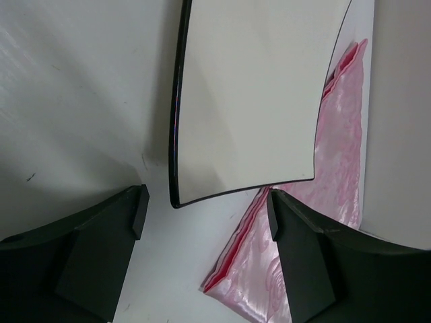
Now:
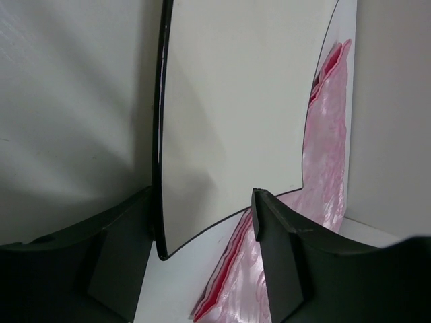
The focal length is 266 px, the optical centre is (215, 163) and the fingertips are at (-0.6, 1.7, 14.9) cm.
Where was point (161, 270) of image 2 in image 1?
[176, 229]
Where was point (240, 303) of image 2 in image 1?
[249, 285]
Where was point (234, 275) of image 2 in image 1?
[244, 253]
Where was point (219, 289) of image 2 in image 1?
[230, 263]
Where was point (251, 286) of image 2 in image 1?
[261, 272]
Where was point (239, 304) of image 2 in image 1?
[248, 286]
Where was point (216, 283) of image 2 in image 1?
[227, 258]
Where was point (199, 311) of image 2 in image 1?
[209, 283]
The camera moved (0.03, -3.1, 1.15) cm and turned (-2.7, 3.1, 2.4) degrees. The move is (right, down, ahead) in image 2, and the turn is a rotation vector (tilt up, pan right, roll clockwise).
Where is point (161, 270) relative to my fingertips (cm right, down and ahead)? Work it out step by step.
Same point in image 1: (176, 229)
Lens distortion: small
Corrected for the turn = (176, 229) rotated by (2.7, -3.1, -2.4) degrees = (164, 218)
Shift in y = 218 - 270 = -52 px
Pixels from centre = 218 - 163 = 55 px
Depth = (focal length × move down - pixels from centre × move ahead) / shift = (266 × (-3.1) - 55 × 1.15) / (-52) = (-824.6 - 63.25) / (-52) = -887.85 / (-52) = 17.1 cm
Right of the camera = (x - centre x) × depth / focal length = (161 - 215) × 17.1 / 266 = -3.5 cm
Down from the camera = (y - centre y) × depth / focal length = (270 - 163) × 17.1 / 266 = 6.9 cm
Offset = (right, down, depth) - fingertips = (-3.5, 6.9, 17.1) - (-0.6, 1.7, 14.9) = (-2.9, 5.2, 2.2) cm
Would closing now pinch that exact spot? no
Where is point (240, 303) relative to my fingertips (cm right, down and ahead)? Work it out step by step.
Same point in image 1: (249, 285)
Lens distortion: small
Corrected for the turn = (249, 285) rotated by (2.7, -3.1, -2.4) degrees = (239, 268)
Shift in y = 268 - 303 = -35 px
Pixels from centre = 268 - 163 = 105 px
Depth = (focal length × move down - pixels from centre × move ahead) / shift = (266 × (-3.1) - 105 × 1.15) / (-35) = (-824.6 - 120.75) / (-35) = -945.35 / (-35) = 27.0 cm
Right of the camera ≈ 2.6 cm
Down from the camera ≈ 14.4 cm
Offset = (right, down, depth) - fingertips = (2.6, 14.4, 27.0) - (-0.6, 1.7, 14.9) = (3.2, 12.7, 12.1) cm
Would closing now pinch that exact spot? no
